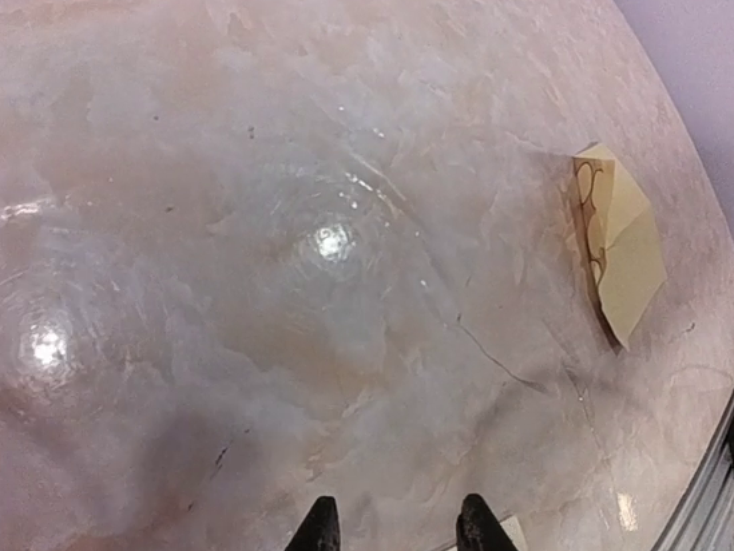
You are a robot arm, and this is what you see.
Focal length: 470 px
depth to pixel column 51, row 201 ... 12.9 centimeters.
pixel column 213, row 294 vs pixel column 481, row 550 closest ... Pixel column 481, row 550.
farther from camera (pixel column 709, row 322 vs pixel column 67, row 111) ... Pixel column 709, row 322.
pixel column 280, row 273 or pixel column 707, row 496 farther away ... Pixel column 707, row 496.
